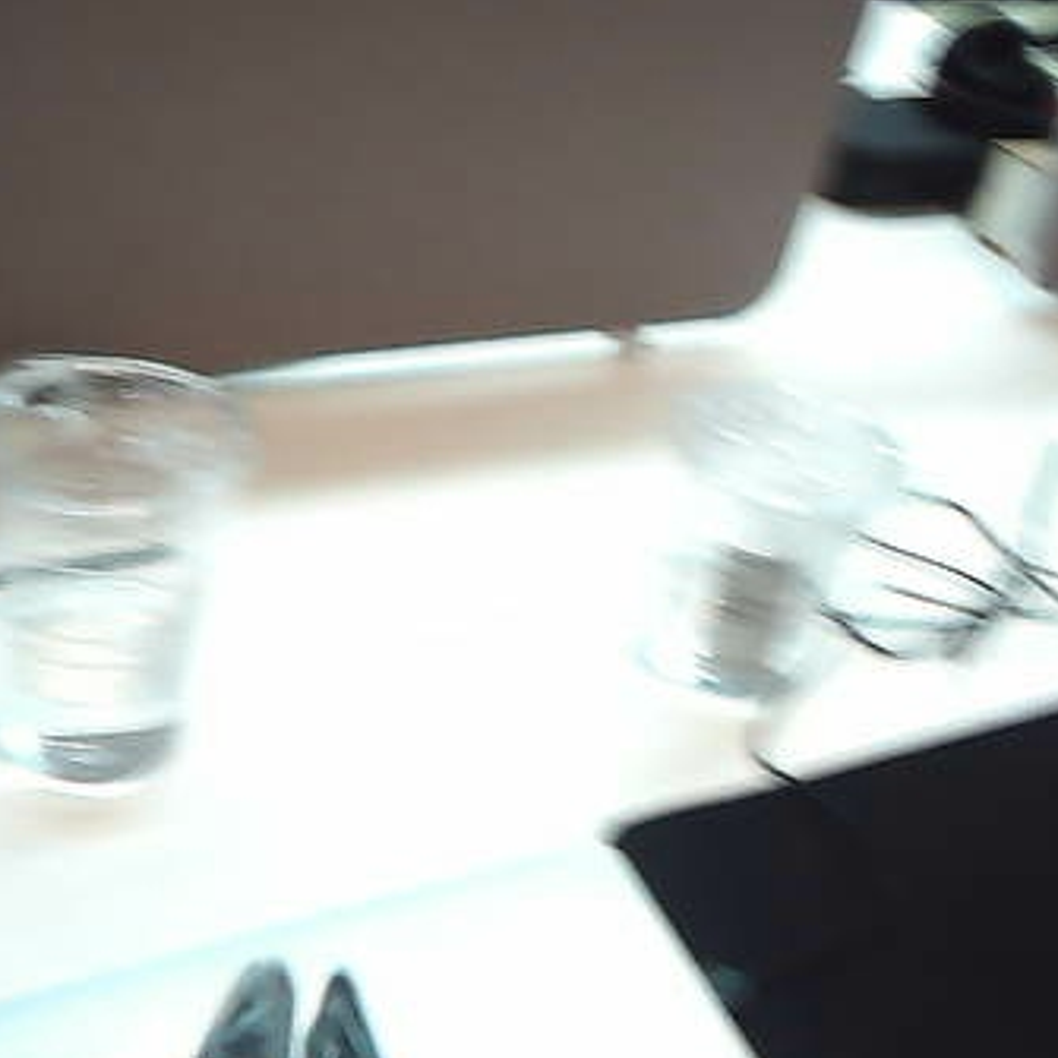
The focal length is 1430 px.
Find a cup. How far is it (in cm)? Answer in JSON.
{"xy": [112, 459], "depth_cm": 47.2}
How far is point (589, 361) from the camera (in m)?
0.877
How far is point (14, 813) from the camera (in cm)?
52.7
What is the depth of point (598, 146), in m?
0.770
